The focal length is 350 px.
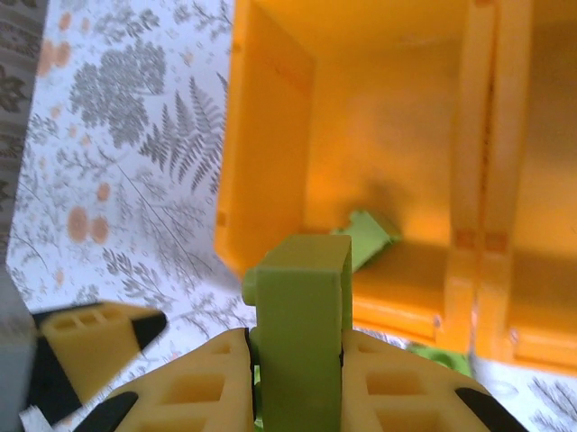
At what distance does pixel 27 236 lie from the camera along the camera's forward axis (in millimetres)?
433

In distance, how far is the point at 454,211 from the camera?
0.128 m

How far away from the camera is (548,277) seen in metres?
0.174

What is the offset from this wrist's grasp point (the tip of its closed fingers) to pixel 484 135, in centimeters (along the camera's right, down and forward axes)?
(6.8, -6.4, 3.1)

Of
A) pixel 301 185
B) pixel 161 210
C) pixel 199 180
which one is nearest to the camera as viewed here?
pixel 301 185

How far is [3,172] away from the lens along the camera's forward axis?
48.5cm

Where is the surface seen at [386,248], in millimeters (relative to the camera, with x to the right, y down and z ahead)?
(58, 20, 214)

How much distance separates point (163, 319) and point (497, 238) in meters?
0.184

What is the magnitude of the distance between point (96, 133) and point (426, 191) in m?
0.337

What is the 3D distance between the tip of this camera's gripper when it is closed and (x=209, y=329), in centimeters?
20.9

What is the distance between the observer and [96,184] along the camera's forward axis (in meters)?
0.366

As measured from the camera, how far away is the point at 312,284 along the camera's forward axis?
0.075 metres

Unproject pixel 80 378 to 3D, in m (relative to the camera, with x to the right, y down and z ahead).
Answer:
(-0.113, 0.088, 0.187)

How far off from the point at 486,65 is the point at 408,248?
0.111m

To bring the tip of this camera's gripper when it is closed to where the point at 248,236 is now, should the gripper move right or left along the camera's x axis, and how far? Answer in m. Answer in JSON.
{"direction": "left", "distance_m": 0.024}

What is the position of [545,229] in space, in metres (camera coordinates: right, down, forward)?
(0.128, 0.007, 0.175)

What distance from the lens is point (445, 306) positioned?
14.5 centimetres

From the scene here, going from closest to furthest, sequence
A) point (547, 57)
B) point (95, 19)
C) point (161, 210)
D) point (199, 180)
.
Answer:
point (547, 57) < point (199, 180) < point (161, 210) < point (95, 19)

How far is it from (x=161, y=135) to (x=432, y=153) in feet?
0.769

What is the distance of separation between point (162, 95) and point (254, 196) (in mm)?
190

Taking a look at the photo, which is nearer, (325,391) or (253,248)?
(325,391)

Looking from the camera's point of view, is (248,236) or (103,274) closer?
(248,236)

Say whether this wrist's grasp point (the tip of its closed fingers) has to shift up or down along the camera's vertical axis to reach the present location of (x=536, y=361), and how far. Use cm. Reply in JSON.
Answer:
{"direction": "down", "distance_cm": 2.5}

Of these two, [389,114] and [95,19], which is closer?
[389,114]

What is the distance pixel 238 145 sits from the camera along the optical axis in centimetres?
17.9

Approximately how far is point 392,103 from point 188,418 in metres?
0.205

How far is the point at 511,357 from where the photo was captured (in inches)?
5.88
